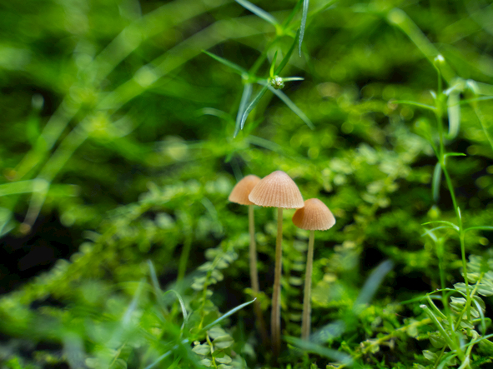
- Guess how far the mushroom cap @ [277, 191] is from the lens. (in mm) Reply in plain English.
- Somewhere near 99 millimetres.
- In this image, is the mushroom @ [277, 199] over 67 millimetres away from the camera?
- Yes
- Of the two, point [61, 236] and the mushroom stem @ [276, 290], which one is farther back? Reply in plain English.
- Point [61, 236], it's more distant.
